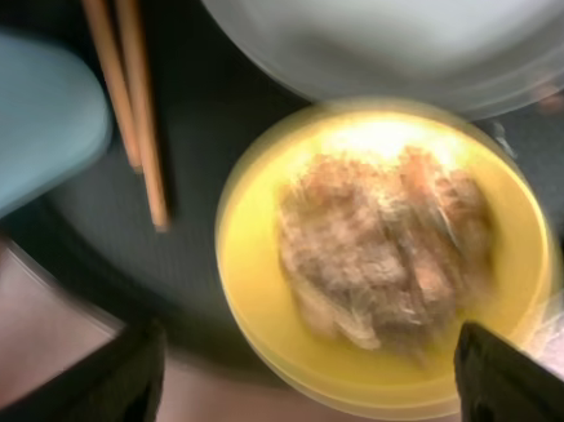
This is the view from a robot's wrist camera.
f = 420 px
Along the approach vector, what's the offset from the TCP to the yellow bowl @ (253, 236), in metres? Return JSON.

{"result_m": 0.077}

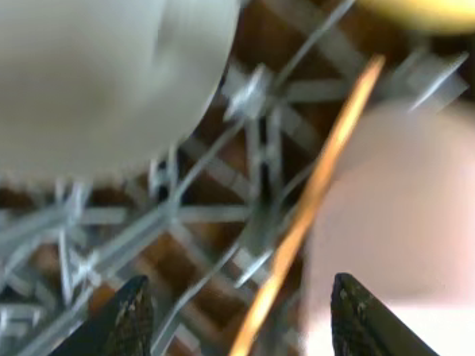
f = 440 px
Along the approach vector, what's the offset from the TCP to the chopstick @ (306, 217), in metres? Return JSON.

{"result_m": 0.060}

